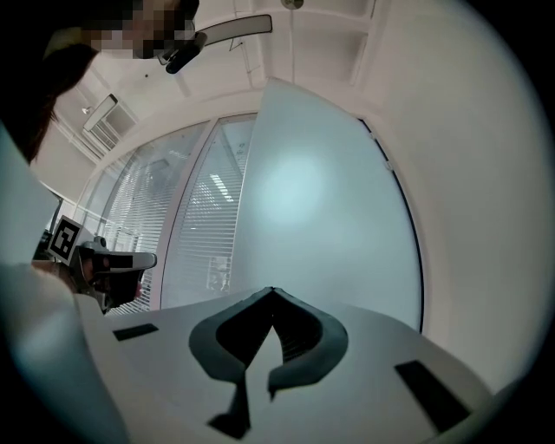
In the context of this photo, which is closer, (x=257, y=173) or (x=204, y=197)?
(x=257, y=173)

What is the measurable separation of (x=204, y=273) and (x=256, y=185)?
0.486 metres

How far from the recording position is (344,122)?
2.199ft

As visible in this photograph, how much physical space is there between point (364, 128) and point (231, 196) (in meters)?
1.195

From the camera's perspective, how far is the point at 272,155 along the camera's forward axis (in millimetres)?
311

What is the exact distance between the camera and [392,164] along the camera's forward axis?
66.9 cm

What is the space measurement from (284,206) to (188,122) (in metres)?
1.568

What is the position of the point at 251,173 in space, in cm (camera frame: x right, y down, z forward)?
(-5.8, -10.8, 27.4)

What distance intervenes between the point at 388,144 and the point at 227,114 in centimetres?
138.5

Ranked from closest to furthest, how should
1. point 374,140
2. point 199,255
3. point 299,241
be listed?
point 299,241, point 199,255, point 374,140

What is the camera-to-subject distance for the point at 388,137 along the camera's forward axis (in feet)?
2.531

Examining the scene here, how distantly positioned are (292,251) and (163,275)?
27.42 inches

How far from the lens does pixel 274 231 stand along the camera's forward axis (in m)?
0.235

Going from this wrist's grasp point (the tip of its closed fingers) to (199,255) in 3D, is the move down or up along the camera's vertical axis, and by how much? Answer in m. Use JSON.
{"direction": "down", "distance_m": 0.101}

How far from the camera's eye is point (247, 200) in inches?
9.93

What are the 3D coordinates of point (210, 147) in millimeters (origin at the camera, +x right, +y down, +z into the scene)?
(-480, -535, 806)

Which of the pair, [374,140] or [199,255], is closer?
[199,255]

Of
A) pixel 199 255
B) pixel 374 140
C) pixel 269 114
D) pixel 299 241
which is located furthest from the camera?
pixel 374 140

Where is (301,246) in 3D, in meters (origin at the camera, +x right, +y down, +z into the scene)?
(0.045, 0.046, 0.240)

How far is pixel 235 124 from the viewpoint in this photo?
0.901 meters

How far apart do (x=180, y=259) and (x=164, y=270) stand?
120mm

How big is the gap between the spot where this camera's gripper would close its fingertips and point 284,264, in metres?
0.118

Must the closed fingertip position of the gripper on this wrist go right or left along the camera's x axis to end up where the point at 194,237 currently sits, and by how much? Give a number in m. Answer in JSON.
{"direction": "left", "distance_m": 0.399}

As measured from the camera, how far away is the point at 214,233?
22.96 inches

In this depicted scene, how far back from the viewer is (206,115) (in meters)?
1.015

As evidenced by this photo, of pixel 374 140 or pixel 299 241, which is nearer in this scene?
pixel 299 241

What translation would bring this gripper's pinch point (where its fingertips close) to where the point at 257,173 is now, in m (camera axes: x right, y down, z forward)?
(-0.038, -0.161, 0.172)
